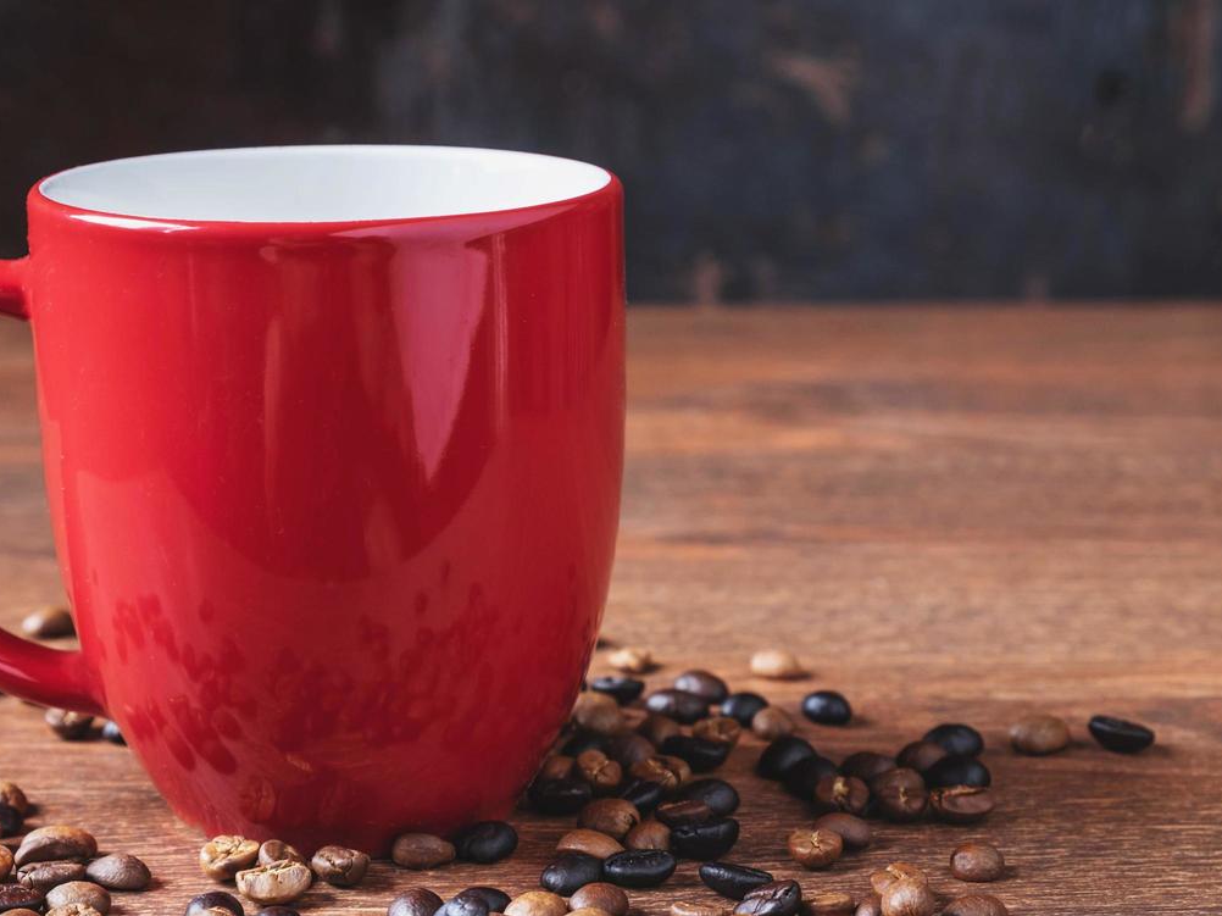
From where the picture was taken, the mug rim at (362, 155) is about 45.8 cm away.
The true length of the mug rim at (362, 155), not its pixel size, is 8.9 cm.
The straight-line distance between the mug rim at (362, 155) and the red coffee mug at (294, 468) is 8.1 cm.
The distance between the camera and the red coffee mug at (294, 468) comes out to 39.8 cm.
